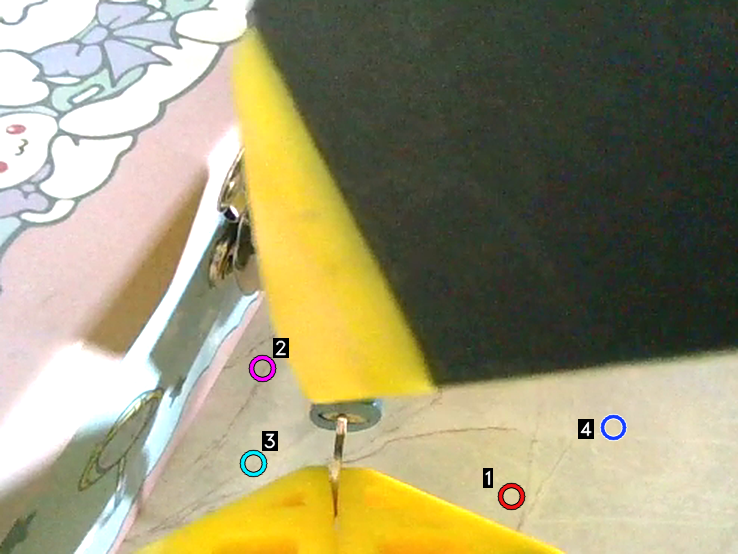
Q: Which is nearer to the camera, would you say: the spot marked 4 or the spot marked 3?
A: That's the spot marked 3.
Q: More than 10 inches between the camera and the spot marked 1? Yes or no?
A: no
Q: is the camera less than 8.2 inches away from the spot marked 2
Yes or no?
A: yes
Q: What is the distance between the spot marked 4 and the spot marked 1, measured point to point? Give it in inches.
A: Straight line: 1.3 inches.
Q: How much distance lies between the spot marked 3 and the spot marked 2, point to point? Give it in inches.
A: approx 0.9 inches
